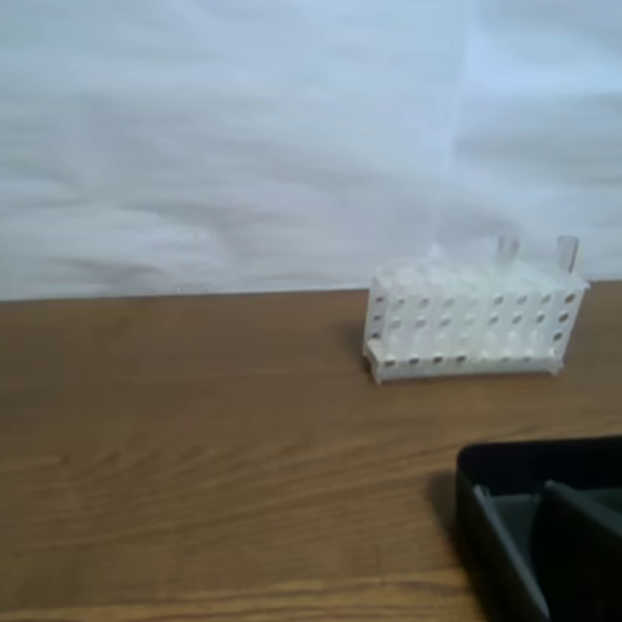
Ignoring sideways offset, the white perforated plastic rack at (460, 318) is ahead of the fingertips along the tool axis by 36.8 centimeters.
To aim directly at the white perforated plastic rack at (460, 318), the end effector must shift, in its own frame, down.
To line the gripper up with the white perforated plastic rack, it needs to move 16.8 centimeters right.
